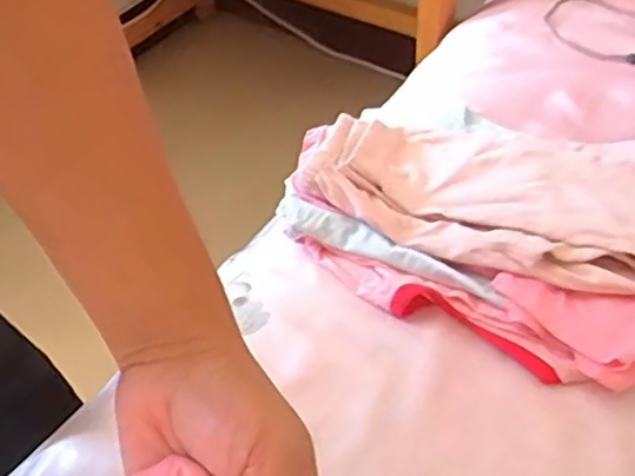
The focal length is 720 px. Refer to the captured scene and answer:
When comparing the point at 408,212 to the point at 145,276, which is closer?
the point at 145,276

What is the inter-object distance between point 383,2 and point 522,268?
1.10 metres

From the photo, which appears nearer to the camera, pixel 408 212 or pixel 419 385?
pixel 419 385

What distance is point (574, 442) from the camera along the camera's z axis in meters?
0.54

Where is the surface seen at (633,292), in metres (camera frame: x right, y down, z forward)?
(0.247, 0.043, 0.564)

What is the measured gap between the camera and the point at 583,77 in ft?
2.59

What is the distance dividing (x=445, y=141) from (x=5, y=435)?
1.625 feet

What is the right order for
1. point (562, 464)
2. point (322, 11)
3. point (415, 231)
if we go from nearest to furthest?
1. point (562, 464)
2. point (415, 231)
3. point (322, 11)

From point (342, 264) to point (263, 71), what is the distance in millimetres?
1448

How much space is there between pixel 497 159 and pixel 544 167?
1.69 inches

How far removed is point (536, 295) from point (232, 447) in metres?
0.36

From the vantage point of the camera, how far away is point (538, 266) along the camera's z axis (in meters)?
0.59

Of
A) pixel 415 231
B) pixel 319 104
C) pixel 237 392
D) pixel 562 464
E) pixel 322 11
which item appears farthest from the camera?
pixel 319 104

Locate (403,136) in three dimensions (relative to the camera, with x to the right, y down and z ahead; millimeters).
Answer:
(85, -101, 716)

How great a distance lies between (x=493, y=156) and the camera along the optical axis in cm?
67.5

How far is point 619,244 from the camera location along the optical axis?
1.871 ft

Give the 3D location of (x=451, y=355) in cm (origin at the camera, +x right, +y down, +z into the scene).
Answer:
(10.9, 9.5, 58.5)

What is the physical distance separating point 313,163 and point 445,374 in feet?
0.72

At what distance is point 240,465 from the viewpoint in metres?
0.30

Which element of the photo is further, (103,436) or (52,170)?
(103,436)

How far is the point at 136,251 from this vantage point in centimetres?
32.7

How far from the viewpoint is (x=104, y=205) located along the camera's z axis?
12.77 inches

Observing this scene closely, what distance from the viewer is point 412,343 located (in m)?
0.60
